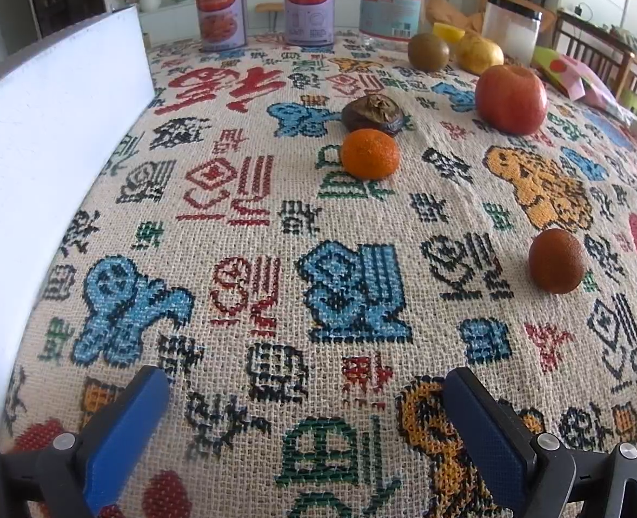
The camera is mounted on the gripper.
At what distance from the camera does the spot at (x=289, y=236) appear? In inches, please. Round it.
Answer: About 6 in
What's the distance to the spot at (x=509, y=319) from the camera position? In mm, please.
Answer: About 127 mm
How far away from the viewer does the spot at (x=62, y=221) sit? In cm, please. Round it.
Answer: About 15 cm
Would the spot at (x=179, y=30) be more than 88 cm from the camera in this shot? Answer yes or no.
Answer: Yes
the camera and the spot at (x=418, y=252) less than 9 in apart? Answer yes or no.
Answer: Yes
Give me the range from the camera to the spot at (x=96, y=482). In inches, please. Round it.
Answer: About 2 in
